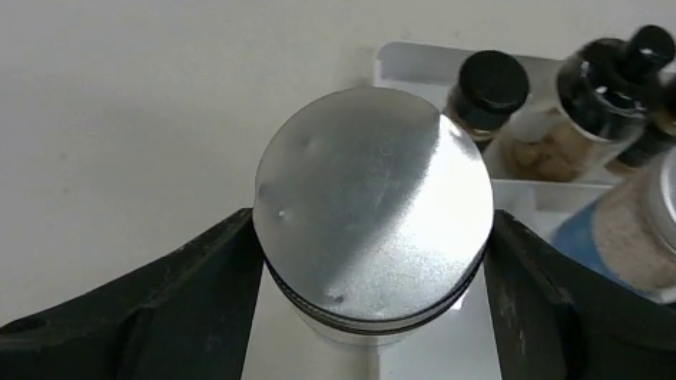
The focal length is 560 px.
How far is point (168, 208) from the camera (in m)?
0.350
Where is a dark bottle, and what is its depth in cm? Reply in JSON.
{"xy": [491, 89], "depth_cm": 30.3}
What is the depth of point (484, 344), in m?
0.349
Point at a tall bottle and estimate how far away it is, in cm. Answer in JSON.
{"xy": [590, 109], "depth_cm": 31.5}
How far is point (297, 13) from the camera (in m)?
0.434
